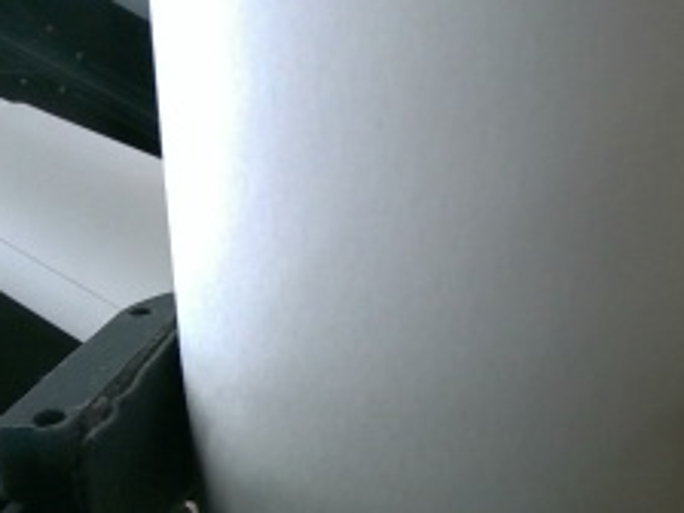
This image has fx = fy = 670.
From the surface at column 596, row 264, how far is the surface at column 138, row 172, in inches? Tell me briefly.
Looks like 8.3 inches.
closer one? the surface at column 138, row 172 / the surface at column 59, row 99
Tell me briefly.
The surface at column 138, row 172, I think.
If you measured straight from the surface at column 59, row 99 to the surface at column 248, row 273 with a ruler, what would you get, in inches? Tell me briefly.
Close to 72.1 inches.
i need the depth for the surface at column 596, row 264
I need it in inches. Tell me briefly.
I'd estimate 2.2 inches.
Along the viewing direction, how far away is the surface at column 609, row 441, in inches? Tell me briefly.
That's 2.3 inches.
